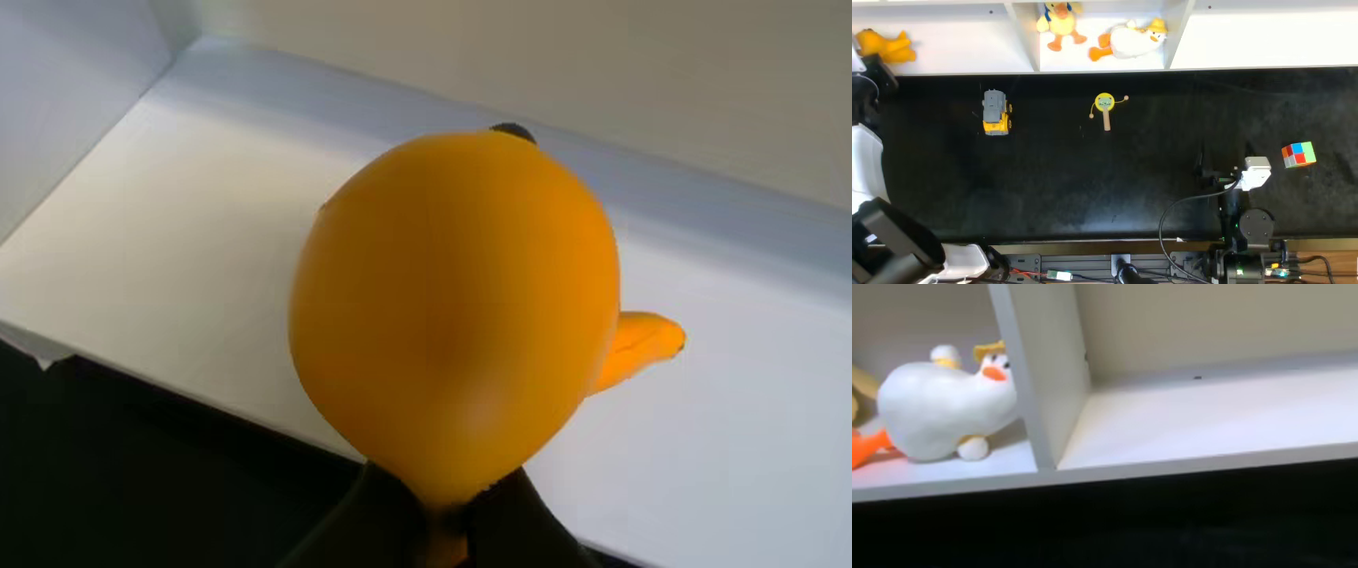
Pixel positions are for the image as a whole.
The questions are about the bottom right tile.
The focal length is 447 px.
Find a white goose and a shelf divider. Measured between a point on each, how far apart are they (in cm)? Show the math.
White goose: at (939, 410), depth ≈ 32.5 cm
Shelf divider: at (1026, 332), depth ≈ 28.4 cm
Difference in the image plane ≈ 9.0 cm
Depth difference = 32.5 - 28.4 = 4.1 cm
Straight-line distance = sqrt(difference in the image plane^2 + depth difference^2) = sqrt(9.0^2 + 4.1^2) = 9.9 cm
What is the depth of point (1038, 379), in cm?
29.9
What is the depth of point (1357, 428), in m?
0.32
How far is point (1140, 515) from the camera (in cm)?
40.8
